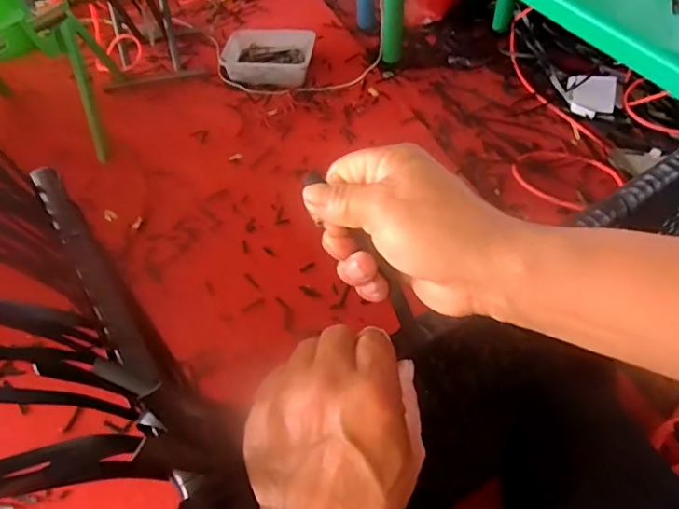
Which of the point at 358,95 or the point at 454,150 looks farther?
the point at 358,95

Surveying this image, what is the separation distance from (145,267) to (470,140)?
0.89 m

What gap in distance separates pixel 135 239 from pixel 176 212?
0.374 feet

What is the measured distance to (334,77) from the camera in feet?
5.39

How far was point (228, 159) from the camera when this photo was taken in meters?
1.40

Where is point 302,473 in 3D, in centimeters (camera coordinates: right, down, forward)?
(-1.6, 9.6, 23.0)

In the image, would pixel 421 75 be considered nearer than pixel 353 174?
No

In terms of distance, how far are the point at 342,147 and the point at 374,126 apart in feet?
0.39

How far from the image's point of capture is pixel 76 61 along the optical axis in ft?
4.49

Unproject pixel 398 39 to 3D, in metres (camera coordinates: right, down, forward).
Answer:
(0.180, -0.652, 1.592)

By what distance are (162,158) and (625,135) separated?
3.961 ft

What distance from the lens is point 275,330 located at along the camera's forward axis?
1.04 metres

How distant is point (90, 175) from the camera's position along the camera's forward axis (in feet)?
4.42

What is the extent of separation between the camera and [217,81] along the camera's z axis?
1642 mm

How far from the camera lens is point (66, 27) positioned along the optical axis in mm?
1361

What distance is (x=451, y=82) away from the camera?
1603mm

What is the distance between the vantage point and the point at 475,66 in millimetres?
1616

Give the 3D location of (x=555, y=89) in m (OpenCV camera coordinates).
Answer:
(0.617, -0.470, 1.498)

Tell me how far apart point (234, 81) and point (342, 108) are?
0.39m

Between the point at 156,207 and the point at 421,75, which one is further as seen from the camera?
the point at 421,75

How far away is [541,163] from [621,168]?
0.18 meters

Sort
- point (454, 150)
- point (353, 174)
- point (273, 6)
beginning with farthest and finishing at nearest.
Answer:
1. point (273, 6)
2. point (454, 150)
3. point (353, 174)

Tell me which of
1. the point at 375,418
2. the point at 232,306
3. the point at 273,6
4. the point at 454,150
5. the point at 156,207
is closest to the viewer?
the point at 375,418
